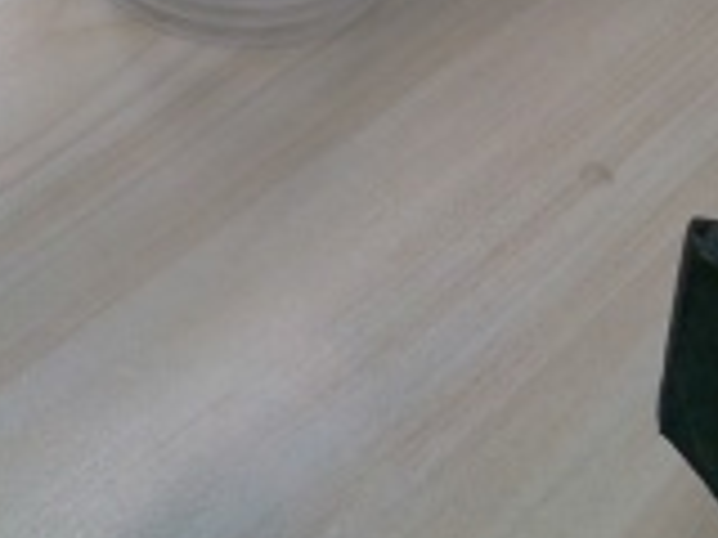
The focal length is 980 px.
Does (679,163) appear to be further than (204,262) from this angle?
Yes

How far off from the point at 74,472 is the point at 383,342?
2.19 inches

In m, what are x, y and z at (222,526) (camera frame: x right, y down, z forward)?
(-0.021, 0.038, 0.146)

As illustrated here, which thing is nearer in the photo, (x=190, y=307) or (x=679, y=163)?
(x=190, y=307)

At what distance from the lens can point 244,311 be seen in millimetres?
167

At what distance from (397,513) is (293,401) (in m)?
0.02

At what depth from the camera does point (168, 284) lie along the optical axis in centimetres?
16.7

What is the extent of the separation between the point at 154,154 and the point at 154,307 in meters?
0.03

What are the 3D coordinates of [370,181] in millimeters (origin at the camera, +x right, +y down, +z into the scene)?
(1, -17, 189)

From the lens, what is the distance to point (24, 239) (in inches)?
6.58

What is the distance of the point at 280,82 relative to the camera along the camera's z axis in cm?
19.9

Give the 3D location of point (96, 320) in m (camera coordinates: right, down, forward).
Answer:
(-0.044, 0.009, 0.161)

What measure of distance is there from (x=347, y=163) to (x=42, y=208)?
59 mm

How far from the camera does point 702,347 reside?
99 mm

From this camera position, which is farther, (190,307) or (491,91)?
(491,91)

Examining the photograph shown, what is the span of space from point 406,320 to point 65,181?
0.221 feet

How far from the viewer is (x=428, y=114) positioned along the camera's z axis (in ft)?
0.66

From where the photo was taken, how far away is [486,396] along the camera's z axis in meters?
0.17

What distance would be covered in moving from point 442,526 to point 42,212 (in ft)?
0.28

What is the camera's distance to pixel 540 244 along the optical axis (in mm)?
187

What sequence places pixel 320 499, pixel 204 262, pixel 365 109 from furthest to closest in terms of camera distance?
pixel 365 109 > pixel 204 262 > pixel 320 499

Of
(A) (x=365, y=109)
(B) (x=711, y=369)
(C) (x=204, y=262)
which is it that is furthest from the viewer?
(A) (x=365, y=109)

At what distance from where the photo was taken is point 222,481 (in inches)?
5.90
